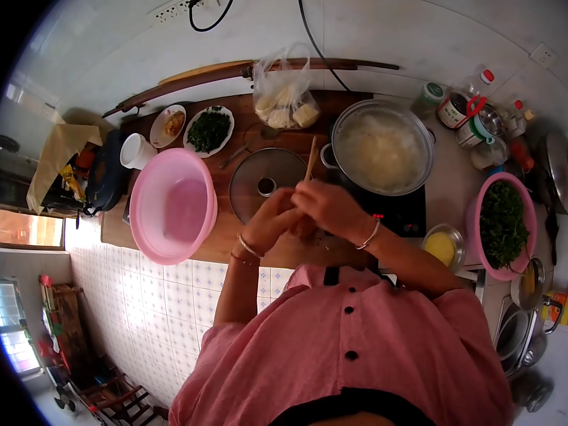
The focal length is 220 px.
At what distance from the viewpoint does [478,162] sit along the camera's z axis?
527 millimetres

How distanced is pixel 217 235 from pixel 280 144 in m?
0.344

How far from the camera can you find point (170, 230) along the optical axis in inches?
27.13

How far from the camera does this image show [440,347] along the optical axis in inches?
6.18

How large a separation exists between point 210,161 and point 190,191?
122 mm

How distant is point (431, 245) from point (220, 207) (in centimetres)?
66.7

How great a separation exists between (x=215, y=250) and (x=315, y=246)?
11.90 inches

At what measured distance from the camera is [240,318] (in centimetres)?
37.0

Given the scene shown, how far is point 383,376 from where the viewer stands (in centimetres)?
14.2

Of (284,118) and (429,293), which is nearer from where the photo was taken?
(429,293)

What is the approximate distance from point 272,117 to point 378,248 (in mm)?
509

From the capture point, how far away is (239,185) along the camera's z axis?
67.6 cm

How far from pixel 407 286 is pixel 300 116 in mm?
550

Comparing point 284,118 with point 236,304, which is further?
point 284,118

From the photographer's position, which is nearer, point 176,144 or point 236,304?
point 236,304

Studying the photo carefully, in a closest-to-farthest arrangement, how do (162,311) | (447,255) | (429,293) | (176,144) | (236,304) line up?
(429,293)
(236,304)
(447,255)
(176,144)
(162,311)

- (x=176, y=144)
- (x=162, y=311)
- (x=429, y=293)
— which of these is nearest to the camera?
(x=429, y=293)

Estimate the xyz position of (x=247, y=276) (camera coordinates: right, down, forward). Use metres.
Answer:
(-0.067, 0.111, 0.371)

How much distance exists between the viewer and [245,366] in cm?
20.2

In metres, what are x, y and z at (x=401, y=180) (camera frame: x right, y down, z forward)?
(0.297, -0.085, 0.499)

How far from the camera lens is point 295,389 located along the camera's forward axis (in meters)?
0.160

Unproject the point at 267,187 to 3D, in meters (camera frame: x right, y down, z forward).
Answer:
(-0.047, -0.070, 0.605)

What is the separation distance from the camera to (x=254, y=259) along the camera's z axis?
372mm
